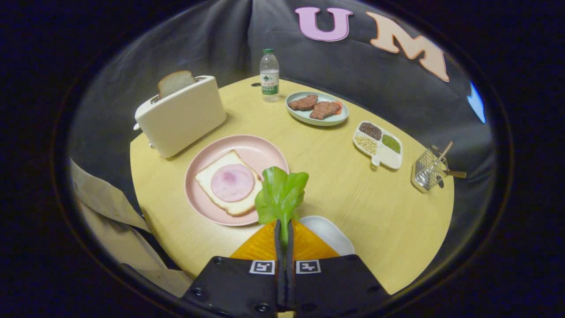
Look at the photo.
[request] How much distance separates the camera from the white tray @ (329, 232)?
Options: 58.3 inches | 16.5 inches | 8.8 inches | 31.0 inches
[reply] 8.8 inches
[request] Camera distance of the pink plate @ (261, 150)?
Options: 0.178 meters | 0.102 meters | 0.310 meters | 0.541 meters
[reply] 0.310 meters
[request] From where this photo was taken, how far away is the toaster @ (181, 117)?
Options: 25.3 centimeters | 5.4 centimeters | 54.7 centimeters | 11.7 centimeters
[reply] 25.3 centimeters
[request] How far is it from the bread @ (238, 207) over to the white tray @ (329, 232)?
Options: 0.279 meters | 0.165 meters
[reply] 0.165 meters
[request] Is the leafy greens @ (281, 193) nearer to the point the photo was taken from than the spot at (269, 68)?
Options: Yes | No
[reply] Yes
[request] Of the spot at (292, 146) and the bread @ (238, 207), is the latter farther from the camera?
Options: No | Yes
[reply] No
